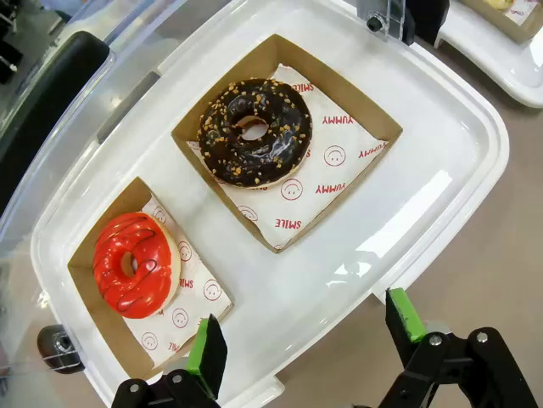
<question>How wide is the brown cardboard box @ (276,50) from the gripper's point of view? Use millimetres.</question>
<answer>It measures about 144 mm.</answer>
<question>Please tell me the depth of the chocolate donut @ (246,163) as seen from the camera. Use millimetres.</question>
<answer>About 230 mm.</answer>
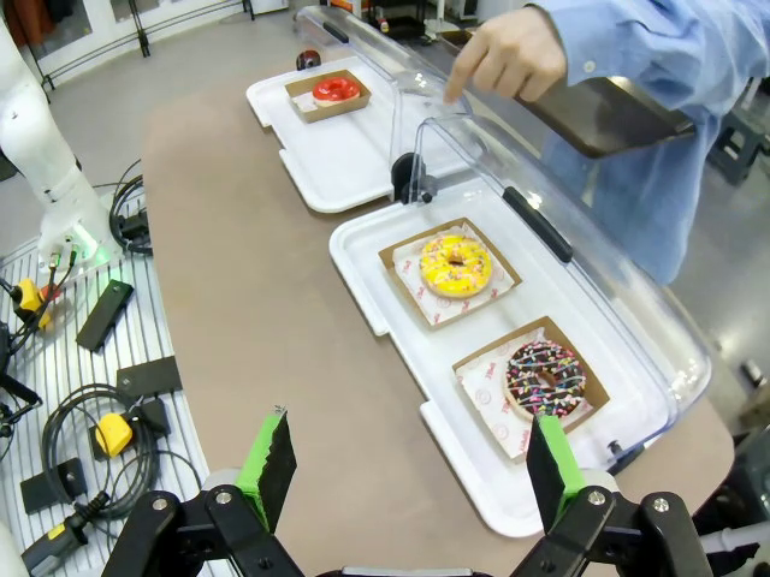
<question>How wide is the yellow donut @ (455,263) from the gripper's point of view? Use millimetres.</question>
<answer>It measures about 91 mm.</answer>
<question>Please tell me the depth of the dark sprinkled donut @ (544,378) as seen from the camera. Use millimetres.</question>
<answer>About 450 mm.</answer>
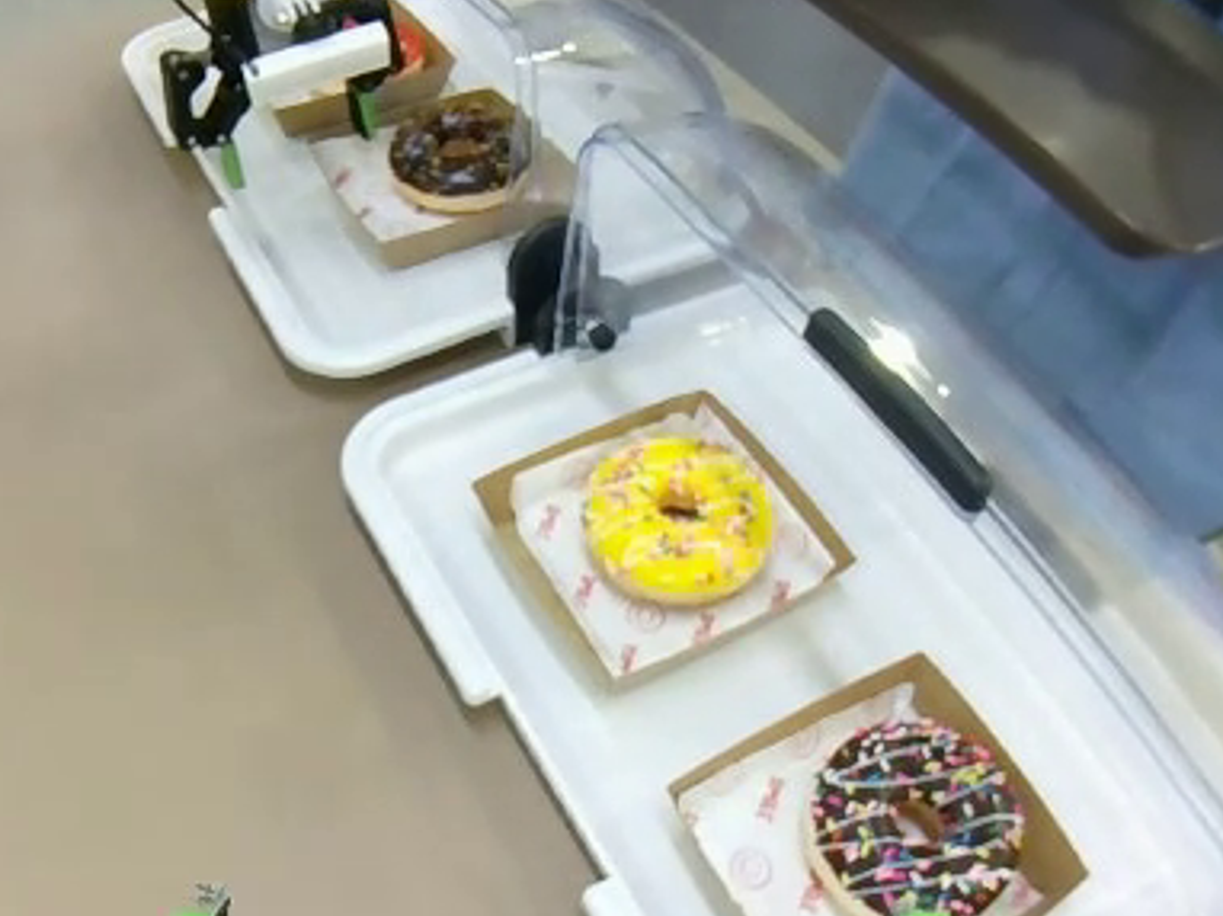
<question>Please tell me the depth of the yellow donut @ (677,517) as seen from the camera. Use millimetres.</question>
<answer>About 551 mm.</answer>
